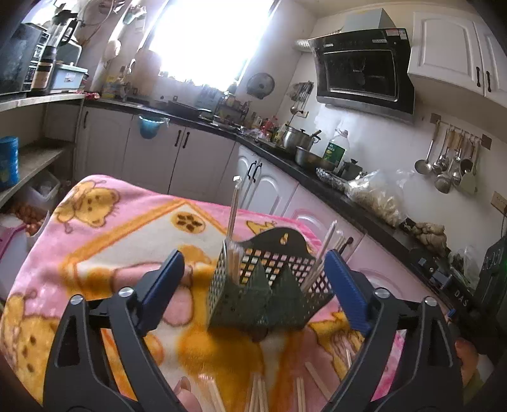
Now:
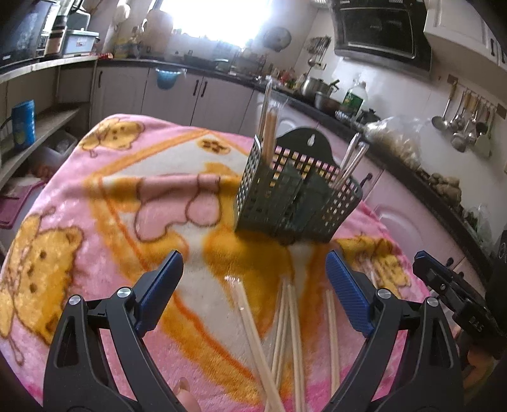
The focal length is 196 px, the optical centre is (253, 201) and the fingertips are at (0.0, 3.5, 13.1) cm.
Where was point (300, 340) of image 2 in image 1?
out of view
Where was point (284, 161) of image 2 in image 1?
[255, 261]
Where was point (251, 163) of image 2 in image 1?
[220, 270]
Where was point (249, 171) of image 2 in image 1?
[219, 278]
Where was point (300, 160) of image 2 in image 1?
[272, 258]
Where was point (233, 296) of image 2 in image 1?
[207, 391]
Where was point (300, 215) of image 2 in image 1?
[272, 313]
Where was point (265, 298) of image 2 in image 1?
[237, 392]
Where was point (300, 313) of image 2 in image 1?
[269, 404]
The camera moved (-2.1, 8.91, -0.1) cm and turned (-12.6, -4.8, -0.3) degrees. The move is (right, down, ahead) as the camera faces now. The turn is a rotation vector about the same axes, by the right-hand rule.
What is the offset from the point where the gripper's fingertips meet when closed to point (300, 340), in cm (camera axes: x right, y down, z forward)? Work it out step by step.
In image 1: out of view, so can't triangulate
Depth by eye ≈ 17.1 cm
Right of the camera ≈ 5.2 cm
Down from the camera ≈ 15.2 cm
From the fingertips = (right, down, depth) - fingertips = (5.2, 15.2, 17.1) - (0.0, 3.5, 13.1) = (5.2, 11.7, 4.0) cm
Between the fingers? no
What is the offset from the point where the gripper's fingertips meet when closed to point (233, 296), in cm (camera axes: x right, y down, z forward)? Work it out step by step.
In image 1: (207, 391)
Lens distortion: too large to triangulate
Depth by eye ≈ 19.7 cm
Right of the camera ≈ -2.2 cm
Down from the camera ≈ 10.4 cm
From the fingertips = (right, down, depth) - fingertips = (-2.2, 10.4, 19.7) - (0.0, 3.5, 13.1) = (-2.2, 6.9, 6.6) cm
Between the fingers? no
